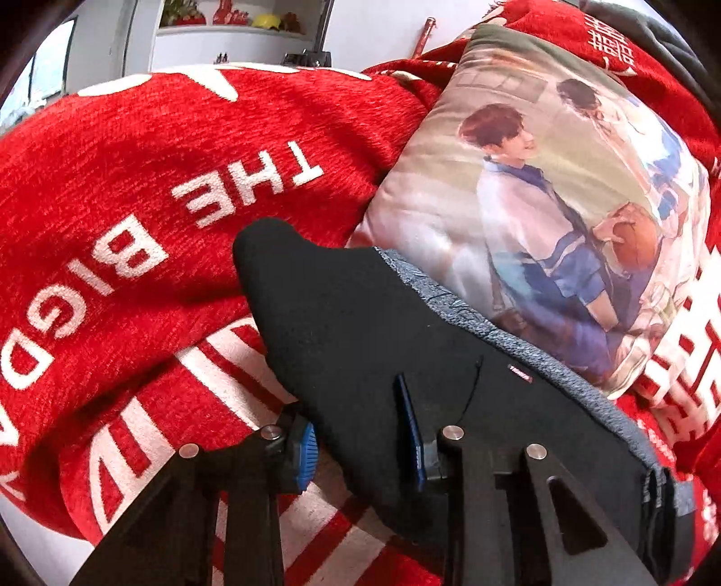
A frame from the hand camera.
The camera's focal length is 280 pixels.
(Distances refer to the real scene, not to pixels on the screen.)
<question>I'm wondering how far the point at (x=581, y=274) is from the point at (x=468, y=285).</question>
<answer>That's roughly 4.0 inches.</answer>
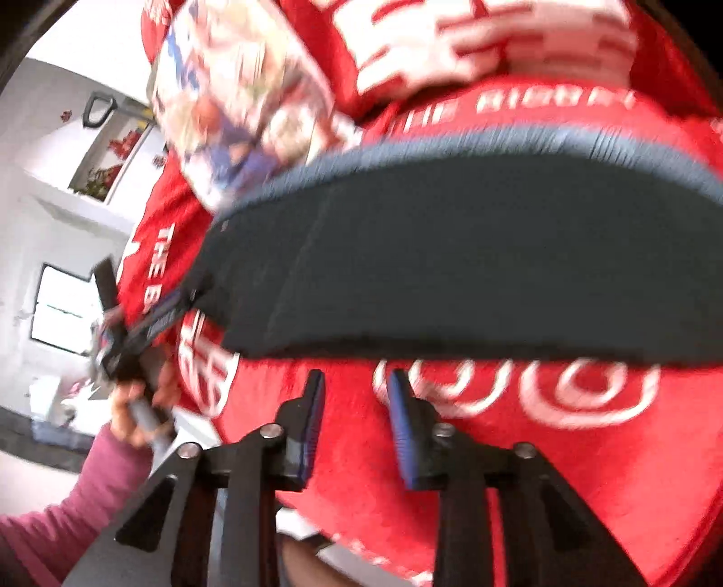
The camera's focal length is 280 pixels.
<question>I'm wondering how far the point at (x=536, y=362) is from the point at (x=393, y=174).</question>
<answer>That's roughly 6.4 inches.</answer>
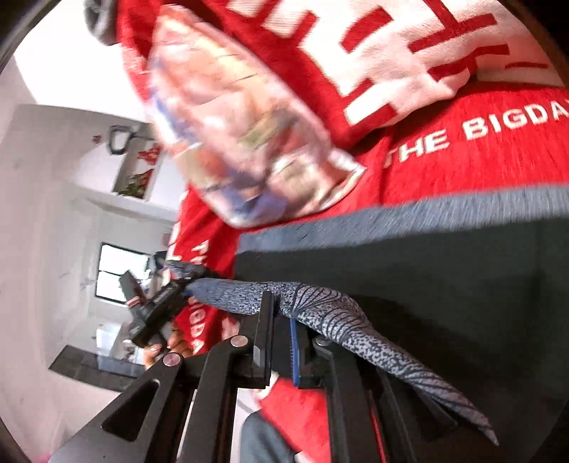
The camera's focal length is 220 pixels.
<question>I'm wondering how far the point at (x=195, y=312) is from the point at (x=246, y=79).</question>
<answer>That's roughly 20.9 inches.</answer>
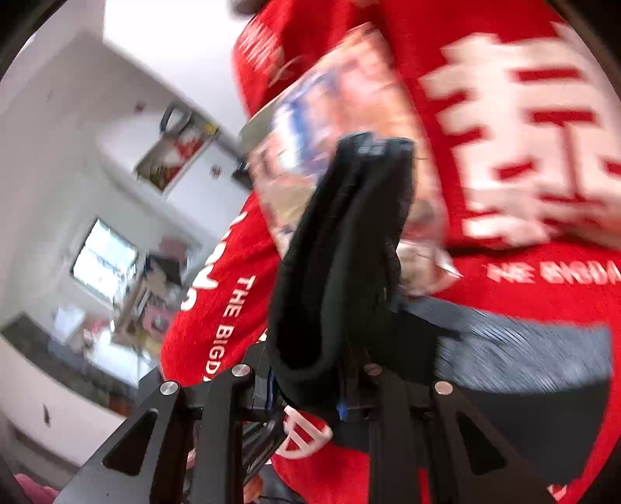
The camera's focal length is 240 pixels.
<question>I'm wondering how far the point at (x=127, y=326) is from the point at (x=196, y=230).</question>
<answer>That's roughly 66.7 inches.</answer>
